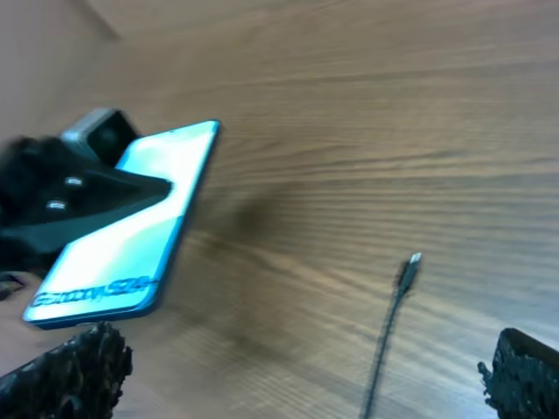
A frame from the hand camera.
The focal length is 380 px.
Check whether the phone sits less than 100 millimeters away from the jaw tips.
nope

